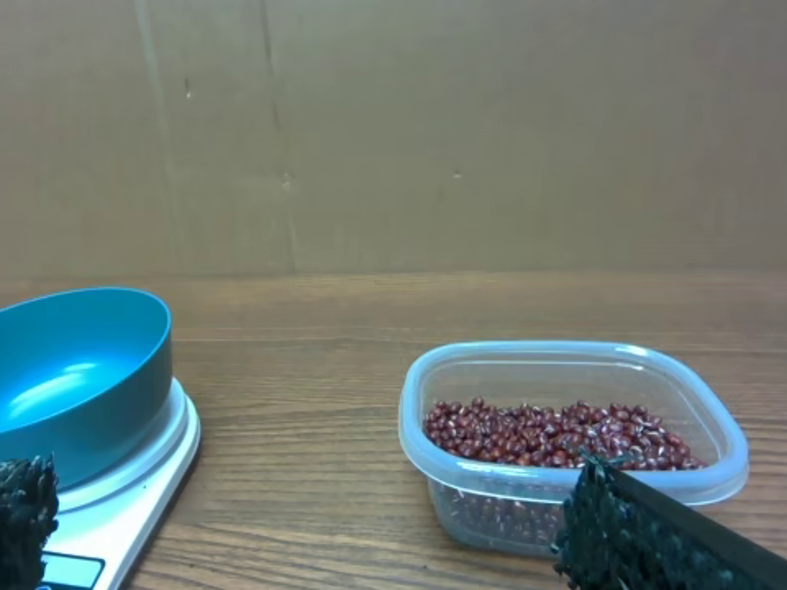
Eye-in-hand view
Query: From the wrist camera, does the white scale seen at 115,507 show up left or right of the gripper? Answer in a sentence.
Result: With the gripper as reference, the white scale seen at 115,507 sits to the left.
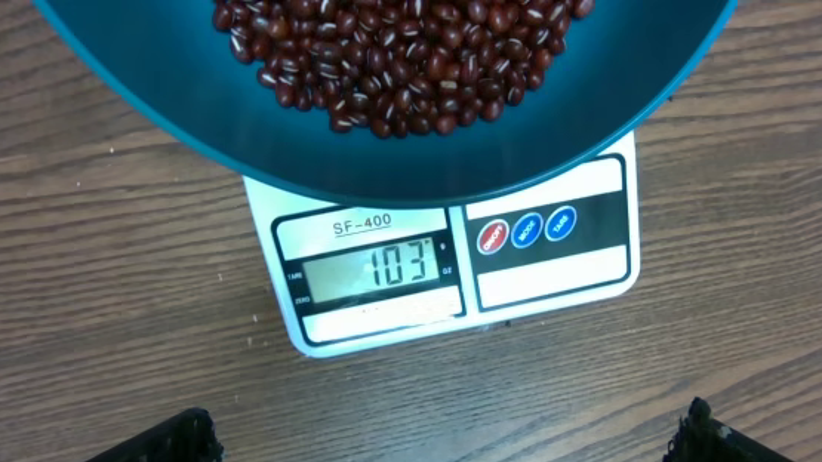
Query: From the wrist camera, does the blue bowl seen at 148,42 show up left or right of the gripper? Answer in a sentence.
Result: With the gripper as reference, the blue bowl seen at 148,42 sits to the left.
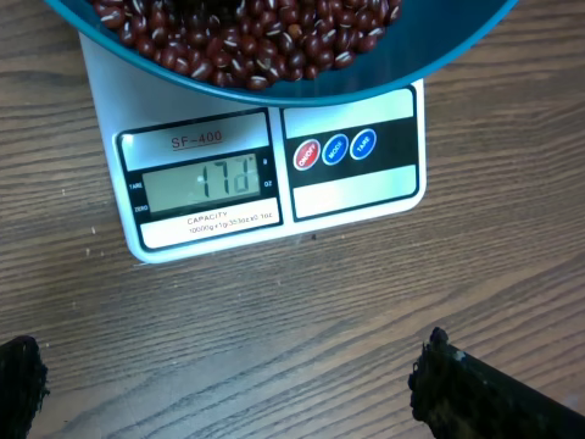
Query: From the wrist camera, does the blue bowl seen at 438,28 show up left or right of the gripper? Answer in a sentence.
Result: With the gripper as reference, the blue bowl seen at 438,28 sits to the right.
